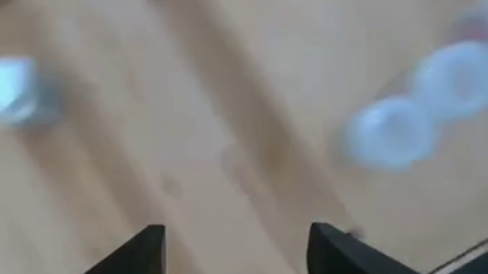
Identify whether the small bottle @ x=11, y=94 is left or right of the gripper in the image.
Left.
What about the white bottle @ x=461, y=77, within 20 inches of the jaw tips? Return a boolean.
True
